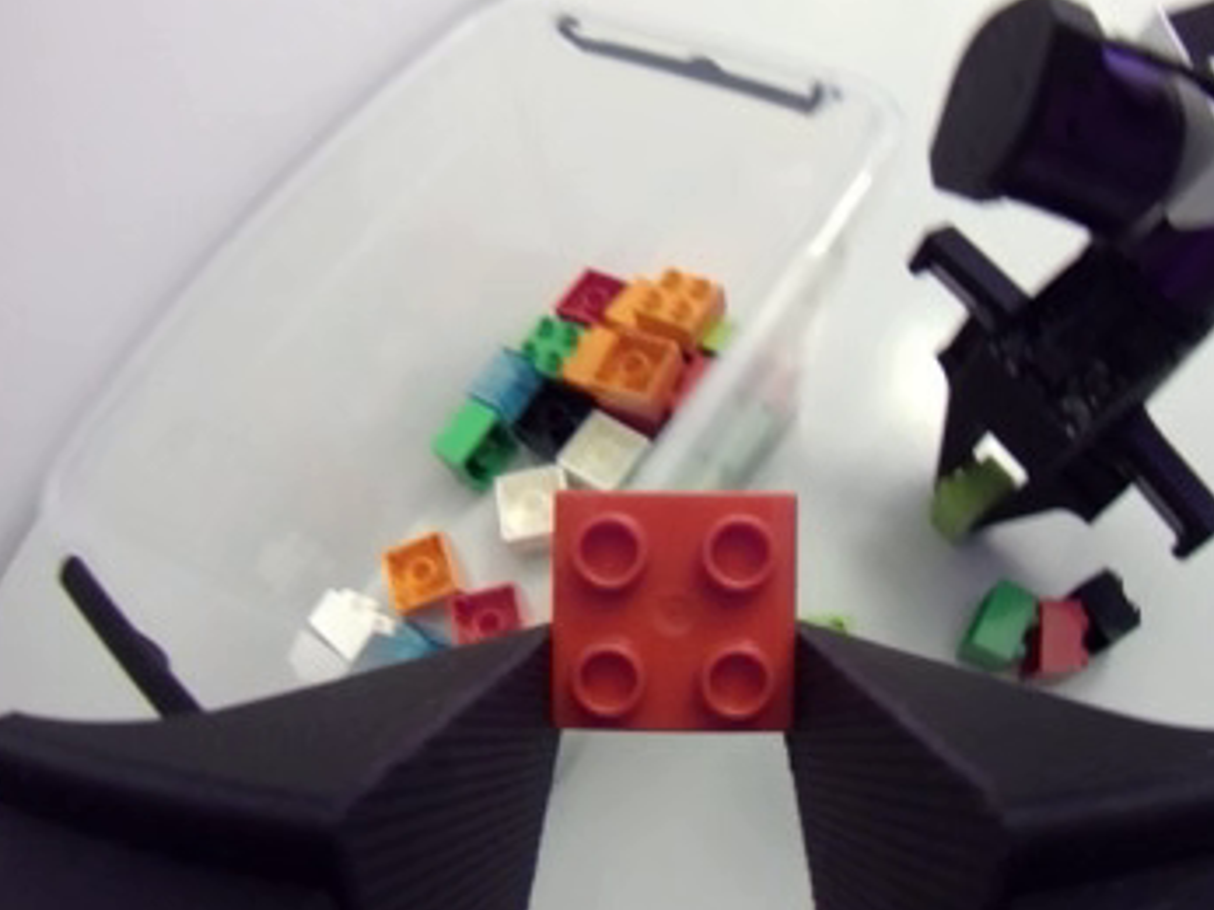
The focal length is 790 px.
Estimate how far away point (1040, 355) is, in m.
0.24
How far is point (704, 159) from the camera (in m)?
0.32
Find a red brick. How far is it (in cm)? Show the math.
Location: (676, 593)
Opposite edges: (554, 610), (792, 610)
Size in the image = 792 - 554 = 238 px
True size ≈ 3.1 cm
Depth = focal length * true size / size in the image = 790 * 3.1 / 238 = 10.3 cm
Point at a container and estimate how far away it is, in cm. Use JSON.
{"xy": [687, 64], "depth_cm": 28.1}
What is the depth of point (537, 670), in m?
0.09
